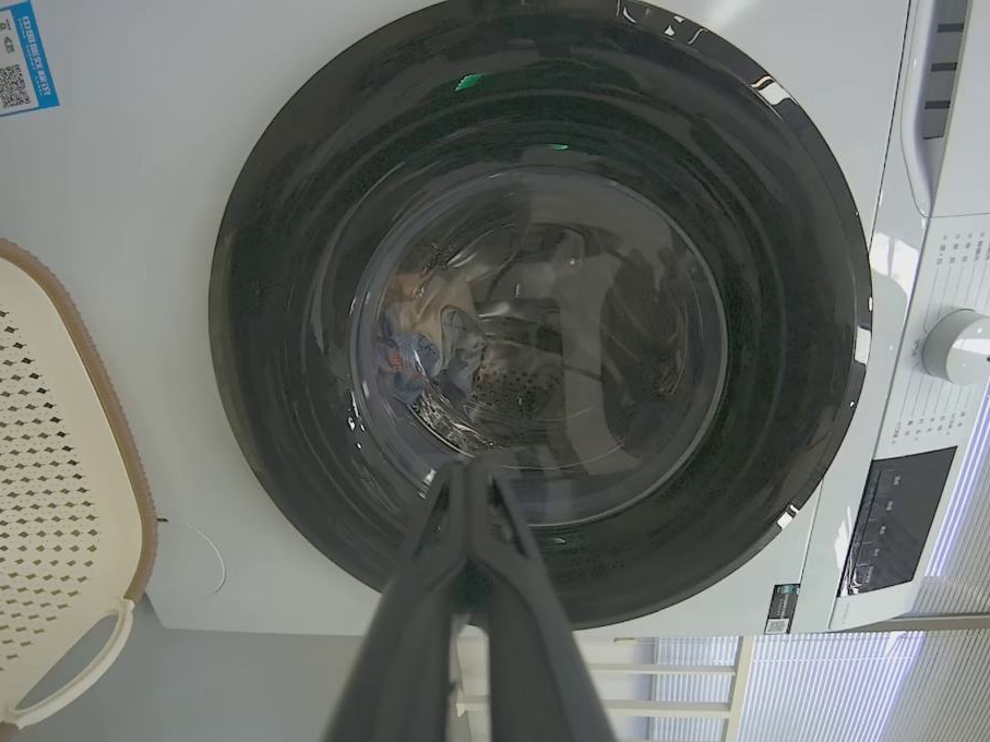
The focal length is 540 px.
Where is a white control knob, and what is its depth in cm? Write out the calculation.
Pixel: (963, 346)
Edges: (946, 379), (979, 313)
Apparent size = sqrt((979 - 946)^2 + (379 - 313)^2) = 74 px
Real size ≈ 4.9 cm
Depth = focal length * real size / apparent size = 540 * 4.9 / 74 = 35.8 cm
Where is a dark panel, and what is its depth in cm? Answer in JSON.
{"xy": [894, 517], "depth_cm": 42.3}
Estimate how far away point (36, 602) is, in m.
0.383
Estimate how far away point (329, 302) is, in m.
0.380
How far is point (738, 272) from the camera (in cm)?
34.4
